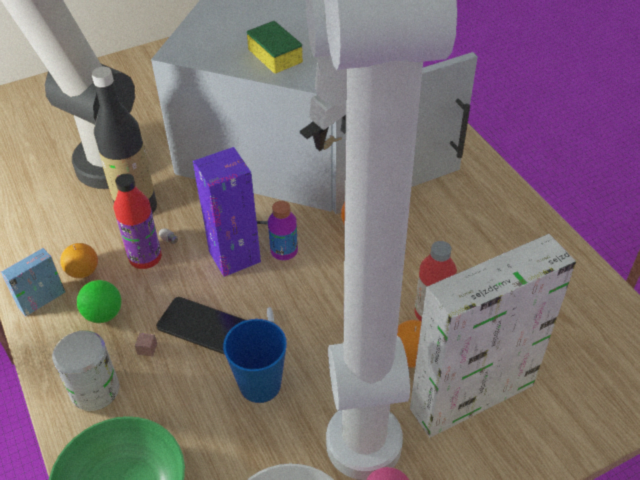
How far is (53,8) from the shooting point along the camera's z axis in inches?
48.07

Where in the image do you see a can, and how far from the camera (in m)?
(86, 370), 1.116 m

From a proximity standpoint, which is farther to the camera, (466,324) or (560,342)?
(560,342)

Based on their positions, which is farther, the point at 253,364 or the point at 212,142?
the point at 212,142

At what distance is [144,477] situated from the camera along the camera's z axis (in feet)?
3.666

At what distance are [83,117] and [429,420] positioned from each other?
783mm

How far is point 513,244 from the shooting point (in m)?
1.405

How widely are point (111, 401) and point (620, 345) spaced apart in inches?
31.21

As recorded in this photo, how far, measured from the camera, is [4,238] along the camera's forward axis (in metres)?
1.431

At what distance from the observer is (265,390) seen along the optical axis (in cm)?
116.6

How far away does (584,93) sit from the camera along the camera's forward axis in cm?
302.0

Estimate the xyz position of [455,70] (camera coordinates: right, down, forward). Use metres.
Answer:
(0.227, -0.284, 1.339)

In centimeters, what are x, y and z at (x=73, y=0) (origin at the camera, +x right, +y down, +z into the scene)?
(-51.9, -50.5, 168.3)

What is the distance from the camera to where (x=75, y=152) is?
153.1 cm

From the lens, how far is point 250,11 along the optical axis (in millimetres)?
1439

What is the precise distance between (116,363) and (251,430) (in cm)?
24.8

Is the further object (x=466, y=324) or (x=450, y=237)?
(x=450, y=237)

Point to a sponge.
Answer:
(275, 46)

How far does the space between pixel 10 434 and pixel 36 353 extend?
0.962 metres
